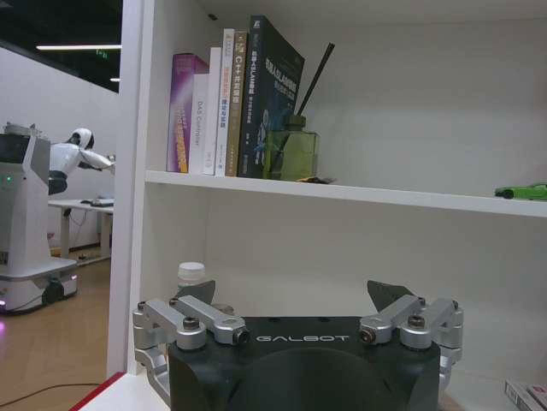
Input: Need the farther of the green toy car at pixel x=520, y=191 and the spot at x=83, y=271 from the camera. Answer in a sentence.
Output: Seen from the camera, of the green toy car at pixel x=520, y=191 and the spot at x=83, y=271 the further one is the spot at x=83, y=271.
Input: Which one is less deep in the scene, the spot at x=49, y=25 or the spot at x=138, y=265? Answer in a sentence.
Output: Looking at the spot at x=49, y=25 and the spot at x=138, y=265, what sits nearer the lens is the spot at x=138, y=265.
Input: Quick one: depth of the spot at x=330, y=303? Answer in a sentence.
Output: The picture puts the spot at x=330, y=303 at a depth of 71.0 centimetres.
Input: Tell me if the spot at x=185, y=15 is farther away than the spot at x=59, y=211. Answer yes or no.
Output: no
